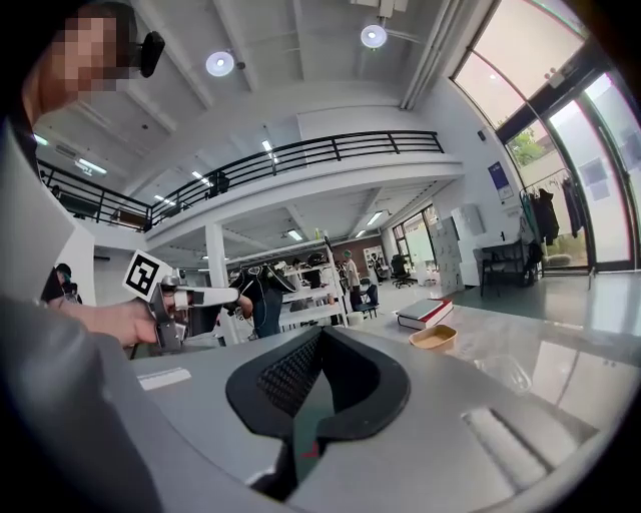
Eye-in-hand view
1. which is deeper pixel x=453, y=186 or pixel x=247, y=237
pixel x=247, y=237
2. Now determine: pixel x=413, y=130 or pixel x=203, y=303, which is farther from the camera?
pixel x=413, y=130
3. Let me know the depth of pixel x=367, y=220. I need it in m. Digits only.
5.09
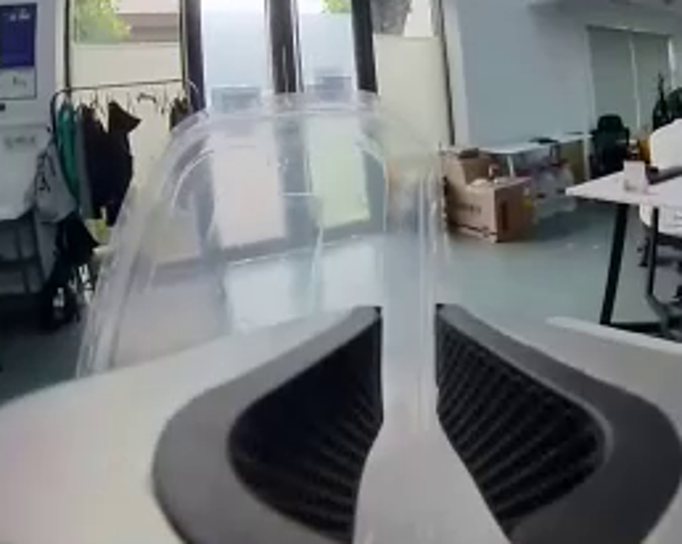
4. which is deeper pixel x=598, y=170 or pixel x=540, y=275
pixel x=598, y=170
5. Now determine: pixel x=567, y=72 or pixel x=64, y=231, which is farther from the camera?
pixel x=567, y=72
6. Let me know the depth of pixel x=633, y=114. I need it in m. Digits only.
4.69
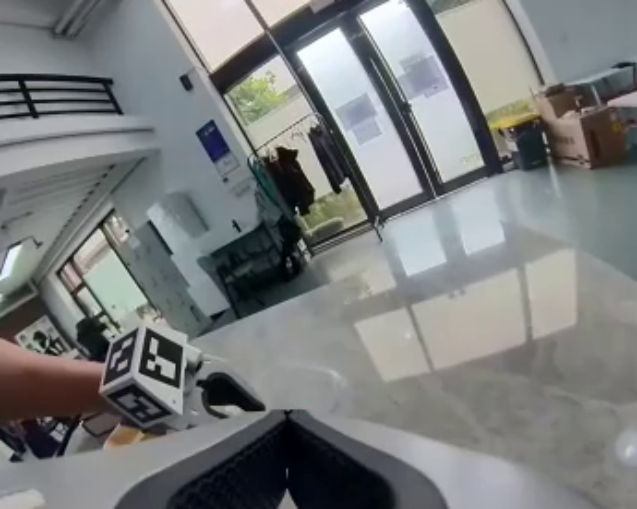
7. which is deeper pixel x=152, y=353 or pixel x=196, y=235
pixel x=196, y=235
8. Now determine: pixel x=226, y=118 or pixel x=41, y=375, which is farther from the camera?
pixel x=226, y=118
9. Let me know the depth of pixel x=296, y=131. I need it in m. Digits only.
3.13
